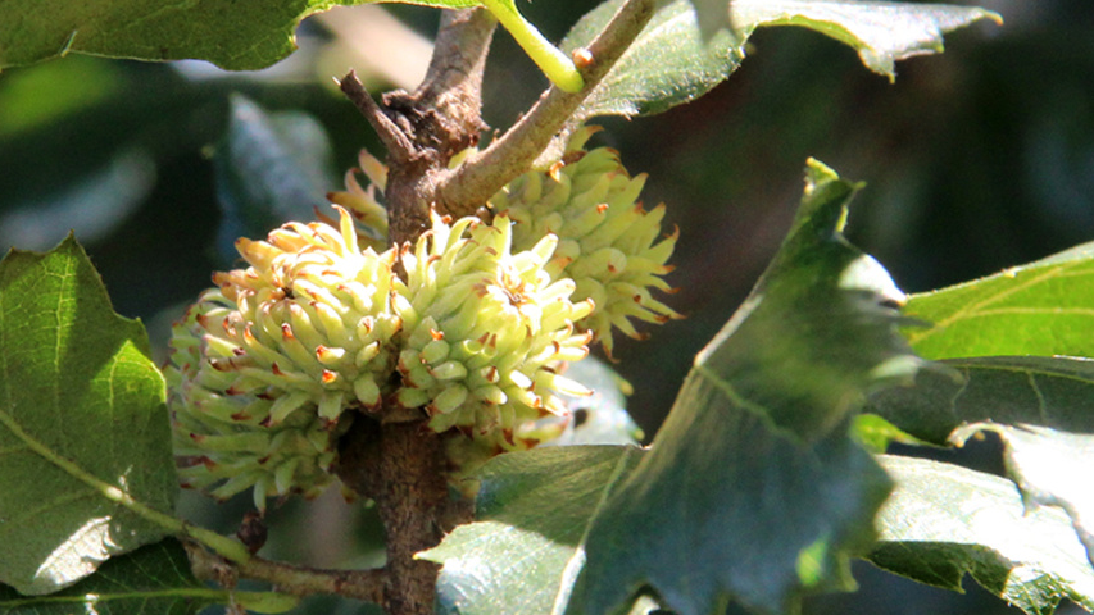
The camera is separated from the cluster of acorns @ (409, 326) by 0.125 m.
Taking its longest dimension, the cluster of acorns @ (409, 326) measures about 0.032 m.
